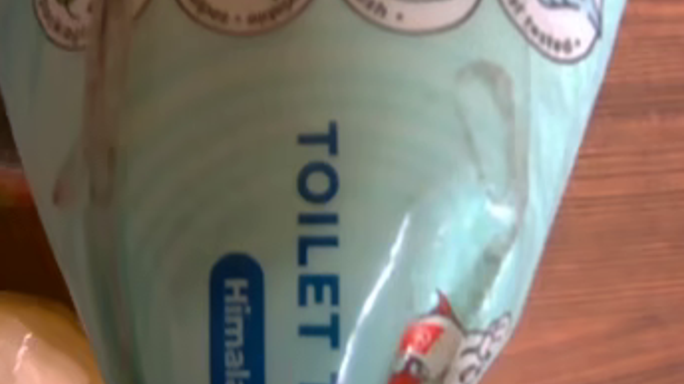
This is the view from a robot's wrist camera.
how far is it the spot at (233, 182) to the spot at (70, 6)
Use m.
Answer: Around 0.035 metres.
how far is it the spot at (215, 12) to the spot at (261, 297)
Use m.
Answer: Around 0.033 metres.
how far is it the spot at (229, 48) to the spot at (486, 231)
Use m.
Answer: Around 0.036 metres.
Could you estimate how far the spot at (486, 231) is from the camera in m?
Answer: The spot at (486, 231) sits about 0.077 metres away.
Quick one: depth of the spot at (333, 66) in m?
Answer: 0.072 metres or so.
